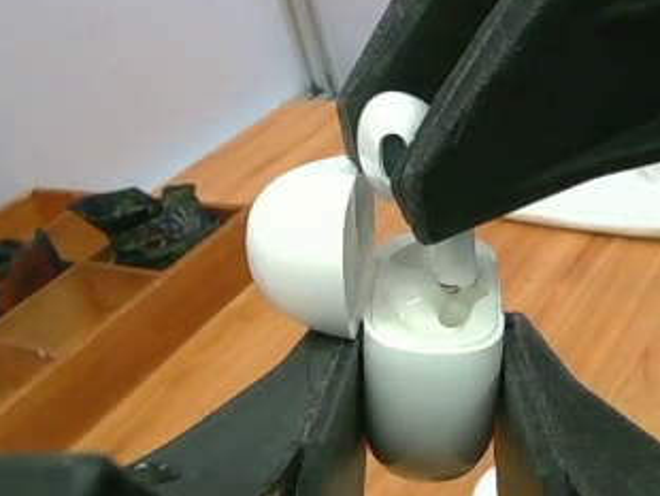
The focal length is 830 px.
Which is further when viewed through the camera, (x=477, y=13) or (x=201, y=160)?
(x=201, y=160)

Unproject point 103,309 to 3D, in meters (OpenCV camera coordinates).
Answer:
(-0.157, 0.043, 0.610)

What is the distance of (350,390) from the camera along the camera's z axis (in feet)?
0.349

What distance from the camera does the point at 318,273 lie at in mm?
115

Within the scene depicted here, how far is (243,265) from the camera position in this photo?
0.607 metres

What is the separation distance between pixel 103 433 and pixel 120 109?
407 millimetres

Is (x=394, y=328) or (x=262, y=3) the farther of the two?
(x=262, y=3)

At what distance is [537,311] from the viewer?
0.488 meters

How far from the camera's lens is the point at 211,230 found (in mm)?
599

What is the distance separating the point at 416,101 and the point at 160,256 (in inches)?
18.97

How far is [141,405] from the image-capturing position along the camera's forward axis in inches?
20.63

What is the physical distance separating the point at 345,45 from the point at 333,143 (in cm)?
22.8

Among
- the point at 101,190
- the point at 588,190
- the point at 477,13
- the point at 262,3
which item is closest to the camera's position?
the point at 477,13

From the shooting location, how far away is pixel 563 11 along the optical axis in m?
0.099

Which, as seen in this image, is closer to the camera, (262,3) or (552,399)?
(552,399)

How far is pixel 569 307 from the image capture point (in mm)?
483

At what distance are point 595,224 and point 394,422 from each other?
0.458m

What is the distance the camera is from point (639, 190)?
55.5cm

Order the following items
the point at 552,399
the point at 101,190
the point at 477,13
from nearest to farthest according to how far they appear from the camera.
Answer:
1. the point at 552,399
2. the point at 477,13
3. the point at 101,190

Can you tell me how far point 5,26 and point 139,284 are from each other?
30.3cm

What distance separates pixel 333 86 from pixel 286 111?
0.127m

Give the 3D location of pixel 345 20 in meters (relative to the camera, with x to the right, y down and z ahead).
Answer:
(0.020, -0.266, 0.966)

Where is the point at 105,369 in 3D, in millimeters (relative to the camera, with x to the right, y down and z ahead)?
(-133, 72, 521)
